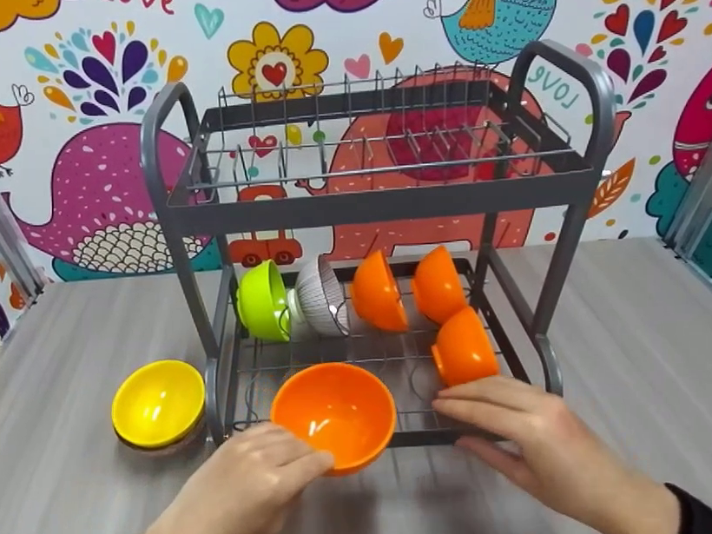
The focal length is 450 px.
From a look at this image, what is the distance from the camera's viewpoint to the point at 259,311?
1.825 feet

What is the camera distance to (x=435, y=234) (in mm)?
856

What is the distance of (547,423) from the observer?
36.1 centimetres

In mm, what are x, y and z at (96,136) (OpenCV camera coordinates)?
(-413, -209, 669)

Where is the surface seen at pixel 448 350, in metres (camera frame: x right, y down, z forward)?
(0.099, 0.091, 0.516)

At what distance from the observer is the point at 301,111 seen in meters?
0.689

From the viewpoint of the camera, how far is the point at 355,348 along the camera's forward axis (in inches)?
26.24

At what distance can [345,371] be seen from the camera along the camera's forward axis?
45.2 cm

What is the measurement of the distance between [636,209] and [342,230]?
50.7 cm

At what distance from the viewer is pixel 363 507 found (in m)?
0.499

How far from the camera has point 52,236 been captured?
2.512 feet

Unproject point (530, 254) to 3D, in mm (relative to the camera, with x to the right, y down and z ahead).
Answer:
(304, -22, 856)

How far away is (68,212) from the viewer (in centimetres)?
73.8
